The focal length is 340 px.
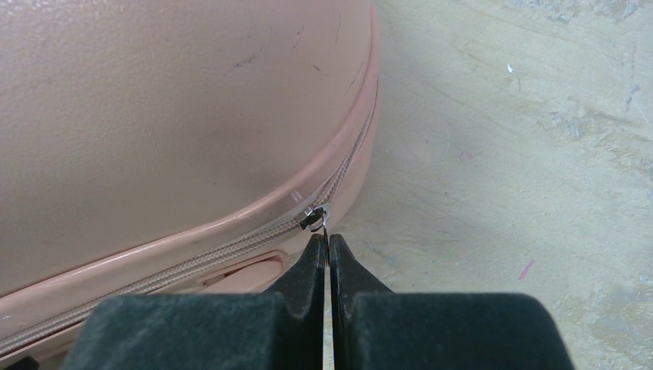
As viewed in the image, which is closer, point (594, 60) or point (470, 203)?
point (470, 203)

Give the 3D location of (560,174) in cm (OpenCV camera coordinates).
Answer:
(16.4, -1.1, 23.9)

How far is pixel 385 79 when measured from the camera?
28.3cm

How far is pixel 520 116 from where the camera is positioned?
0.257 meters

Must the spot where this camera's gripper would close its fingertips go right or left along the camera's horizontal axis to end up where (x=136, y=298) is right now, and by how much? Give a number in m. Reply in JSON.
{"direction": "left", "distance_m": 0.019}

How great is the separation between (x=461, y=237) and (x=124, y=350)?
231 mm

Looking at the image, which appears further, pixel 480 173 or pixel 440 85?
pixel 440 85

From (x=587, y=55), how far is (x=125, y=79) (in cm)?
32.4

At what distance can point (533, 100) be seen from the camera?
0.260 metres

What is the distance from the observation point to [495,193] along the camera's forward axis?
240mm

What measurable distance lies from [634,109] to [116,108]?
1.074 ft

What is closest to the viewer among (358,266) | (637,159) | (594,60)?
(358,266)

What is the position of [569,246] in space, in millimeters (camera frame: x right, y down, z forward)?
(159, 38, 223)

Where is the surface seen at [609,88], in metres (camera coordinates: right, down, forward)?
(0.214, -0.078, 0.255)

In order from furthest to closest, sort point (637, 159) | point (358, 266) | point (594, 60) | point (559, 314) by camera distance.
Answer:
point (594, 60), point (637, 159), point (559, 314), point (358, 266)

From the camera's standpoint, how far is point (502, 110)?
0.854 ft

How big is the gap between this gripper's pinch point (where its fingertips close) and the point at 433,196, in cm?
12.5

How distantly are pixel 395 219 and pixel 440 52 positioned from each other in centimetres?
15.2

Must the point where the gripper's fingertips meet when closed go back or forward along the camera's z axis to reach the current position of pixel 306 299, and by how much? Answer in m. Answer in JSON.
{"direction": "back", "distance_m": 0.071}

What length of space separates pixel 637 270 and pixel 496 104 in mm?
145

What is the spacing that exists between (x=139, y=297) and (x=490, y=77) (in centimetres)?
29.8

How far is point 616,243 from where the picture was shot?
220mm

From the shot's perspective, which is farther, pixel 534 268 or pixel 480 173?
pixel 480 173

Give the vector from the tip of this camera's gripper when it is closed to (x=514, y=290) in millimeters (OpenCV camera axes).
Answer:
(122, 40, 70)

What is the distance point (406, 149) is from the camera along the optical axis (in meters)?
0.260

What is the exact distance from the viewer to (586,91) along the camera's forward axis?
257 mm

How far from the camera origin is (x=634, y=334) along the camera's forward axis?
202mm
